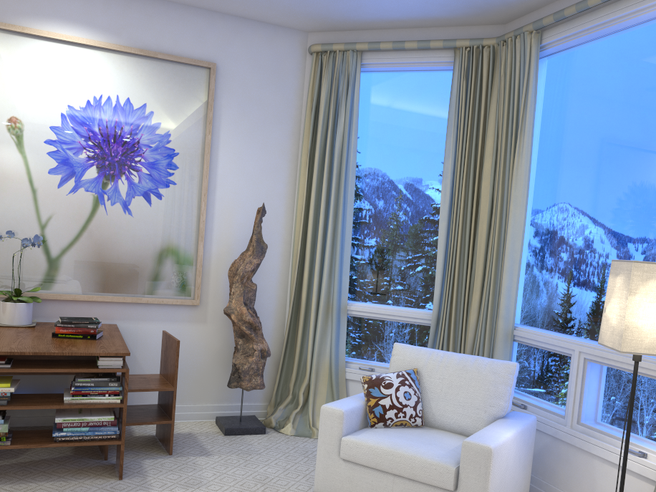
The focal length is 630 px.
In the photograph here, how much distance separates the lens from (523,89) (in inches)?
133

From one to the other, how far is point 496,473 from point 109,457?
193 centimetres

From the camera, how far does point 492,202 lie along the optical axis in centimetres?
358

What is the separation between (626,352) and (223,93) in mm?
2766

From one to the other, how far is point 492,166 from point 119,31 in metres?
2.25

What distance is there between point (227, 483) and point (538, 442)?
1550mm

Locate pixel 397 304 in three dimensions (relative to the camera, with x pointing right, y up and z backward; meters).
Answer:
(0.43, -0.36, -3.94)

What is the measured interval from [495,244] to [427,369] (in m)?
0.90

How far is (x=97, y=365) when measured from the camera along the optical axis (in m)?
2.91

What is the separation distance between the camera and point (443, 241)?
12.2ft

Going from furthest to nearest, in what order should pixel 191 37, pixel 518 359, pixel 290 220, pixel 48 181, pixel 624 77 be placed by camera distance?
1. pixel 290 220
2. pixel 191 37
3. pixel 48 181
4. pixel 518 359
5. pixel 624 77

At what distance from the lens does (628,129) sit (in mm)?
2895

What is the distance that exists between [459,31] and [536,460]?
2435 mm

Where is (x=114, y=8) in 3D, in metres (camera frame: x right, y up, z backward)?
(-1.21, 1.33, -3.69)

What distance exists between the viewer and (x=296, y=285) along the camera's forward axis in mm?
4100

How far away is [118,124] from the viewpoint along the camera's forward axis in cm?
370

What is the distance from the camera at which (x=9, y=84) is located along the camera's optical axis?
11.5 feet

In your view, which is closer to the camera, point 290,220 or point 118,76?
point 118,76

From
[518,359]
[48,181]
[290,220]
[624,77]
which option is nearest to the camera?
[624,77]

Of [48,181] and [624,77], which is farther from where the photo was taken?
[48,181]

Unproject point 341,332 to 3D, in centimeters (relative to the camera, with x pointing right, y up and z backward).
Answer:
(9, -55, -397)

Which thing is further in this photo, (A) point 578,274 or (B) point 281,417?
(B) point 281,417

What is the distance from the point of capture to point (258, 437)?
3699mm
